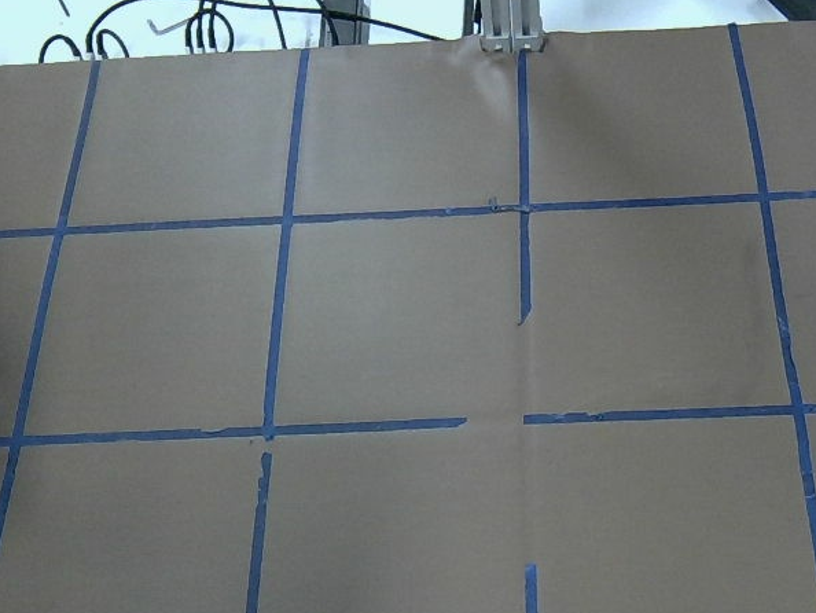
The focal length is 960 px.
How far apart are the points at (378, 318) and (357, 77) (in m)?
0.31
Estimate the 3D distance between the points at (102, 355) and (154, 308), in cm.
6.8
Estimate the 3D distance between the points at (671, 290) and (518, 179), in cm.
20.3
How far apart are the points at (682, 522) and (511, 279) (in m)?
0.29
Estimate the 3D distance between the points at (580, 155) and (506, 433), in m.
0.33
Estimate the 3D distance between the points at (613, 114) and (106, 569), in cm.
68.3
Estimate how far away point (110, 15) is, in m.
1.22
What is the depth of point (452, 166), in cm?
100.7
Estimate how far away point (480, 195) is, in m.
0.99
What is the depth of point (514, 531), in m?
0.84
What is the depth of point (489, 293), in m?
0.94
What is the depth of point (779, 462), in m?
0.86
